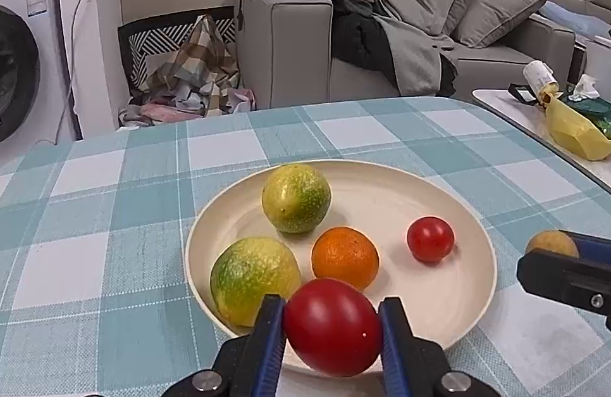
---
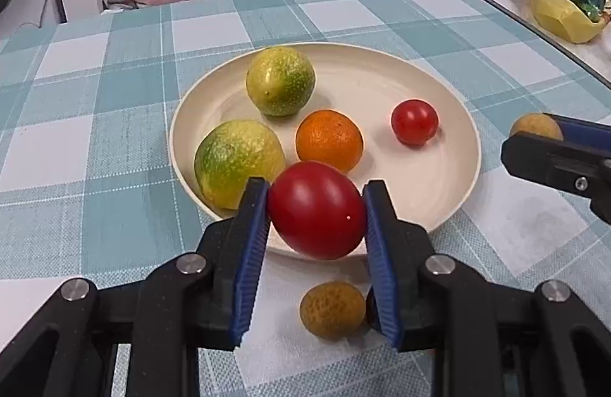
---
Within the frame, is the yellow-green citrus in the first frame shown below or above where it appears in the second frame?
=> Below.
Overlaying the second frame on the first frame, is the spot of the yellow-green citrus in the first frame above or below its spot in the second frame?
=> Below.
